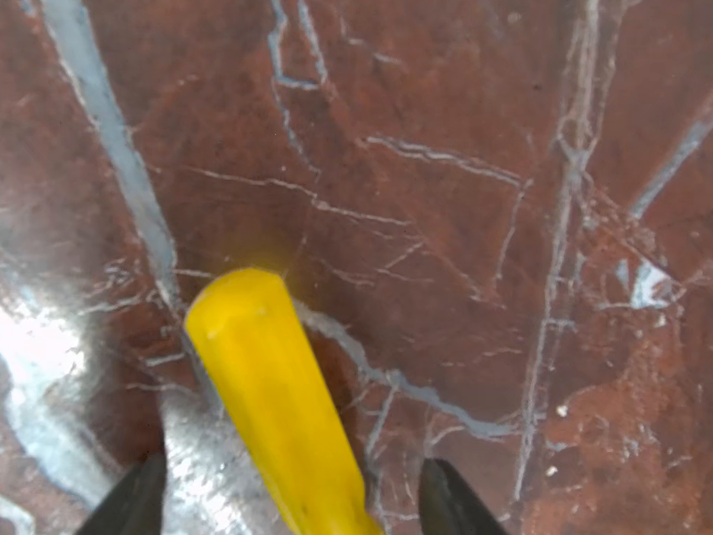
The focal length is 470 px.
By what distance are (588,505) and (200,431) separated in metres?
0.100

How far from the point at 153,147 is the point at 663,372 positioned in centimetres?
12.6

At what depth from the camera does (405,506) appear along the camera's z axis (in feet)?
0.385

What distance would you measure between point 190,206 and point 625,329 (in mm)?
101

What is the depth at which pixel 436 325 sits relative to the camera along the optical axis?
0.342 feet

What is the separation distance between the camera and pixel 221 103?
0.077 metres

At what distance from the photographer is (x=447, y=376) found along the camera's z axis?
0.109 metres

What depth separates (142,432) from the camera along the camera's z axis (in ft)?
0.303

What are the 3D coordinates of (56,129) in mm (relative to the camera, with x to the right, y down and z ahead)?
(-50, -21, 70)

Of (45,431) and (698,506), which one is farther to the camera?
(698,506)

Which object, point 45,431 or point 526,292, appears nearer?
point 45,431

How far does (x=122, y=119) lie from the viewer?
0.240 ft

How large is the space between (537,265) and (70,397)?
0.098 meters

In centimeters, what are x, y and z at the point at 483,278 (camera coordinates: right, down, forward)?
(2.5, 0.2, 10.4)

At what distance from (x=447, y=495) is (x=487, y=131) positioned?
0.062 m

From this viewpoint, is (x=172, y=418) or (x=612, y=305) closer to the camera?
(x=172, y=418)

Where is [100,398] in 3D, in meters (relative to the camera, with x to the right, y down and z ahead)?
(-0.050, 0.024, 0.087)

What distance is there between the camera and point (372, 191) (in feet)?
0.298

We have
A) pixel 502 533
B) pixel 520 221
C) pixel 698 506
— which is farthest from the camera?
pixel 698 506

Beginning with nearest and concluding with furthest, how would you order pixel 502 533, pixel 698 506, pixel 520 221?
pixel 502 533, pixel 520 221, pixel 698 506

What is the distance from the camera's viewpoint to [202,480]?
10.0 centimetres

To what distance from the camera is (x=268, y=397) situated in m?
0.078

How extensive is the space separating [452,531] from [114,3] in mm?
97
